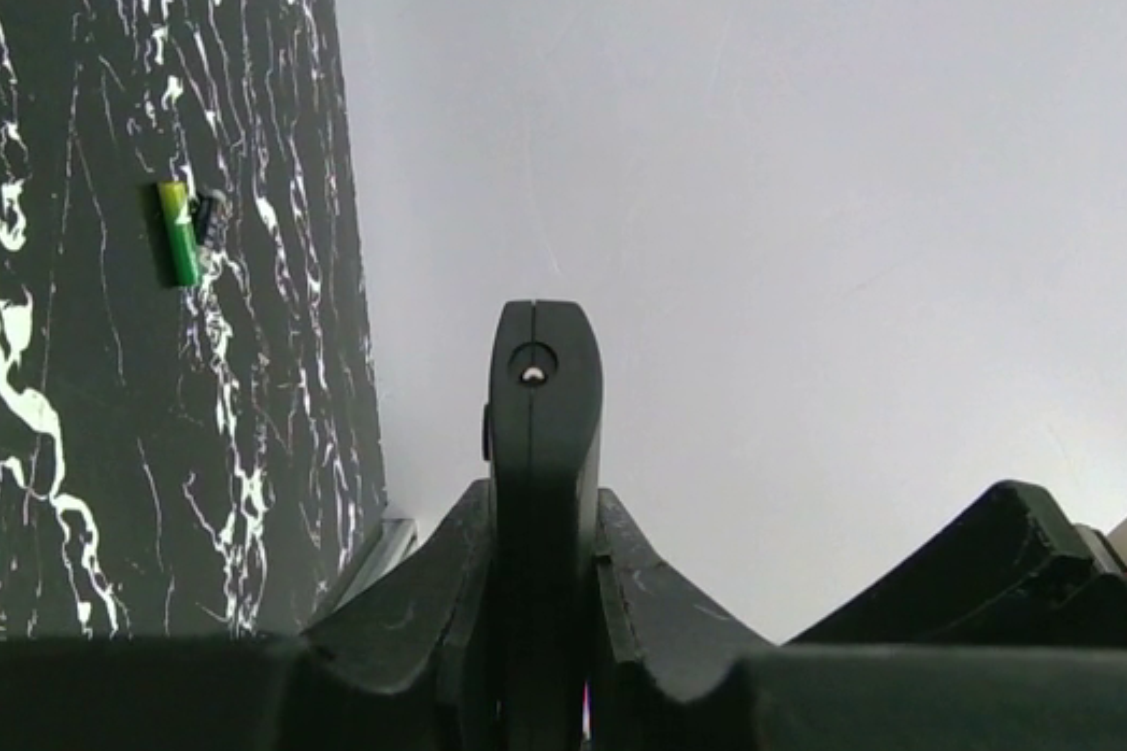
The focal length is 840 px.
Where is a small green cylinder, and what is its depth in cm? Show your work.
Pixel: (173, 194)
Edges: (170, 181), (192, 284)
Span in pixels = sqrt((192 - 170)^2 + (284 - 181)^2) = 105 px
Real span ≈ 4.2 cm
Distance = focal length * real span / span in pixels = 840 * 4.2 / 105 = 33.6 cm
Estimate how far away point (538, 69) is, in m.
0.669
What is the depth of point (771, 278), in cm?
69.8
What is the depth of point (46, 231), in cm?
27.0
